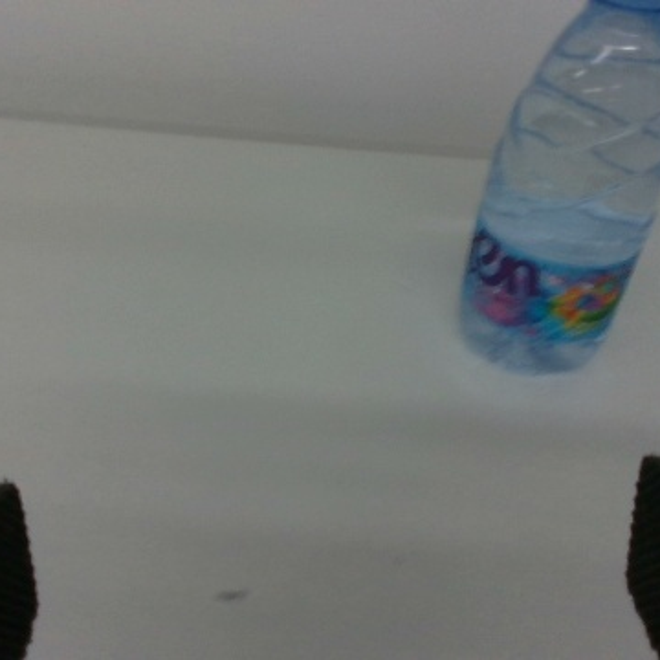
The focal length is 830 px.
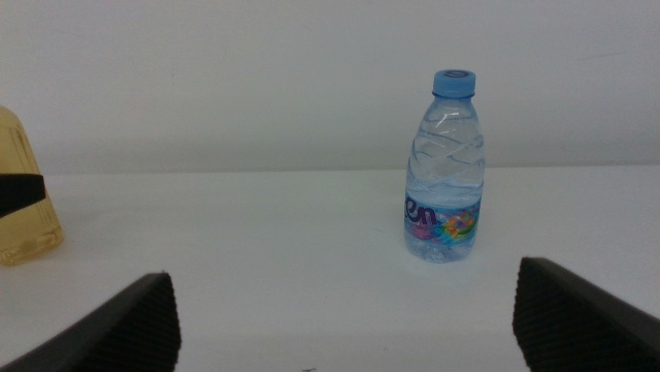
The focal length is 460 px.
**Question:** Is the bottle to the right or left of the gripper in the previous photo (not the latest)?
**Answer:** right

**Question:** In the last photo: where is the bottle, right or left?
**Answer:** right

